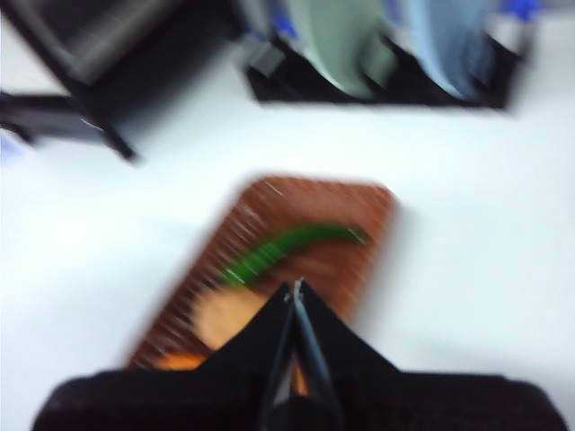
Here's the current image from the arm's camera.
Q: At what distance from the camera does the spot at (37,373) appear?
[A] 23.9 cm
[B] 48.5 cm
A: B
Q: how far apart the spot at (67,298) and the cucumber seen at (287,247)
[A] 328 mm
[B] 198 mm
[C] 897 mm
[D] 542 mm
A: A
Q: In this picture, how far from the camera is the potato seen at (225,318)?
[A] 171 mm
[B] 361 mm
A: B
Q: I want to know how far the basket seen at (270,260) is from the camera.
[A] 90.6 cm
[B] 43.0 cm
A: B
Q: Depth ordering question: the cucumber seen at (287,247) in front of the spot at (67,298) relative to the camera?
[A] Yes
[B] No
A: A
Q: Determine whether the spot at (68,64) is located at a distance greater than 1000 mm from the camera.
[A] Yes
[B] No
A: B
